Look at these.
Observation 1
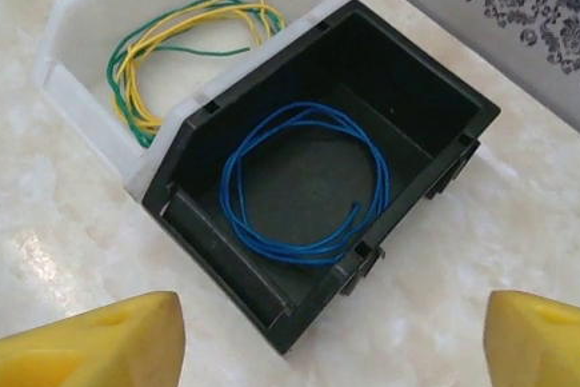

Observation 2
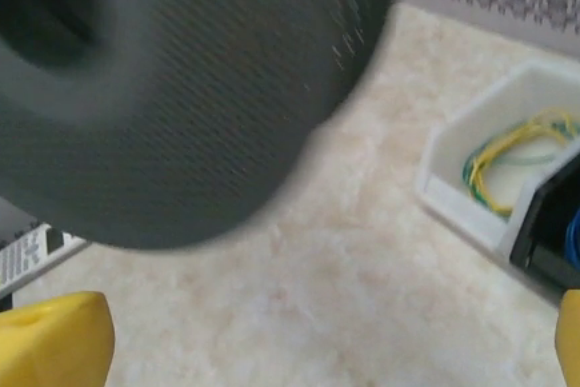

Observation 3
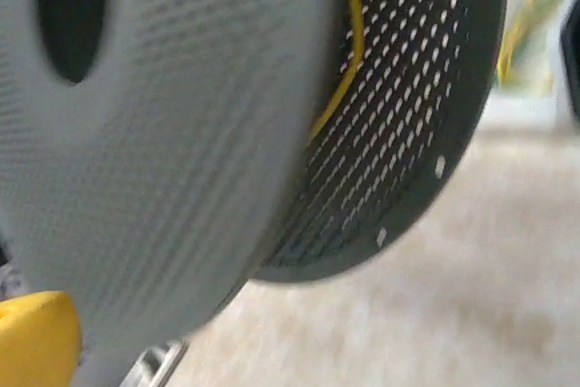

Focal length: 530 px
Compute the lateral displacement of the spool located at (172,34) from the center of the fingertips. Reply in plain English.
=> For the spool located at (172,34): 0.03 m left.
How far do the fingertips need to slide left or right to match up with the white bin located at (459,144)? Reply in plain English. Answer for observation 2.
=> 0.12 m right, more or less.
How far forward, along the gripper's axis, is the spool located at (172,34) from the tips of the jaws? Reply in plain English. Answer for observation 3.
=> Something like 0.04 m.
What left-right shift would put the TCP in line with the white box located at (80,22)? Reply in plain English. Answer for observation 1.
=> About 0.16 m left, I think.
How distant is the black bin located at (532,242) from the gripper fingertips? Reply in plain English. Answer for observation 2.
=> About 0.35 m from the black bin located at (532,242).
